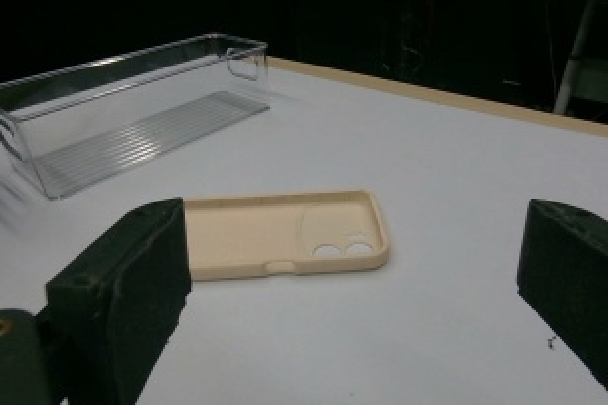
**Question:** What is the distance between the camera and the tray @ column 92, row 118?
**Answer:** About 35.5 centimetres.

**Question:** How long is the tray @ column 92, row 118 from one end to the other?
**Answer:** About 25.7 centimetres.

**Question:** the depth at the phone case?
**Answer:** About 30.2 centimetres.

